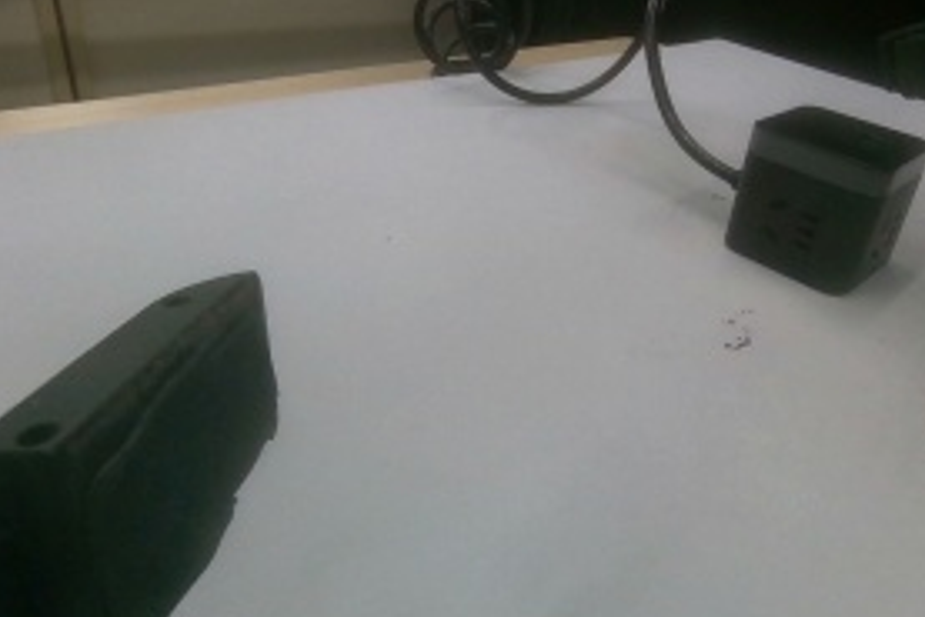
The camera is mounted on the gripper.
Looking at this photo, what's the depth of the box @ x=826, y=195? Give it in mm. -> 281
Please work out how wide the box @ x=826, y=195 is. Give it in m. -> 0.069
